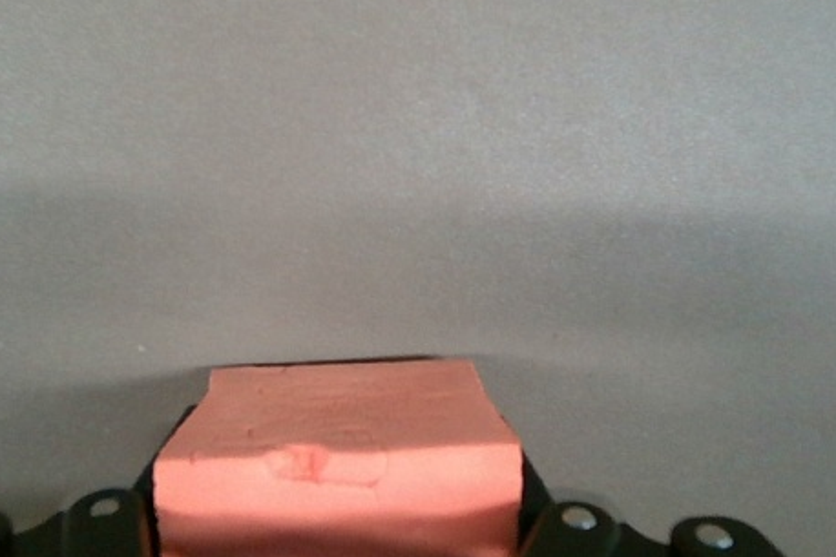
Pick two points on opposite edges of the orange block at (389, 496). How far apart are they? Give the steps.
Physical span: about 6.2 cm
Edge pixels: (154, 496), (519, 496)
Span in the image = 519 - 154 = 365 px
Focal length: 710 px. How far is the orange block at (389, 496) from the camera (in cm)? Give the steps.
Depth = focal length * physical span / span in the image = 710 * 6.2 / 365 = 12.1 cm
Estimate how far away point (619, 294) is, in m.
0.183
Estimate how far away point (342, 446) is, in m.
0.120
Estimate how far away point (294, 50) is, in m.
0.167
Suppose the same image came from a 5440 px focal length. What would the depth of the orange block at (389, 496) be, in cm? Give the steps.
Depth = focal length * physical span / span in the image = 5440 * 6.2 / 365 = 92.4 cm
